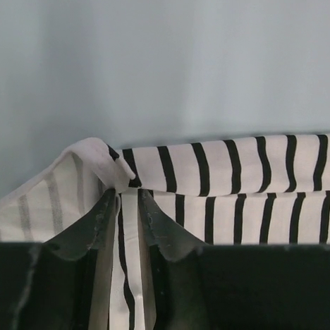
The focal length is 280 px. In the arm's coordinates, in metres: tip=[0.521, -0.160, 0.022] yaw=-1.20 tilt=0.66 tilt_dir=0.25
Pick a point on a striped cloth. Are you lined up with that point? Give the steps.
Striped cloth: at (239, 168)
Spot straight below the gripper: (124, 190)
Gap right in the image ≈ 0.066 m
Gap up in the image ≈ 0.010 m
Image right, in the arm's axes = (cos(yaw), sin(yaw)) = (cos(-1.20), sin(-1.20)) = (0.362, -0.932)
Image up, in the arm's axes = (-sin(yaw), cos(yaw)) = (0.932, 0.362)
Move = gap right × image right + gap up × image up = 0.066 × (0.362, -0.932) + 0.010 × (0.932, 0.362) = (0.033, -0.058) m
Goal = tip + move = (0.521, -0.160) + (0.033, -0.058) = (0.554, -0.218) m
Distance to move = √(0.033² + (-0.058)²) = 0.067 m
Lined up (within 0.02 m)? 0.067 ≥ 0.02, so no
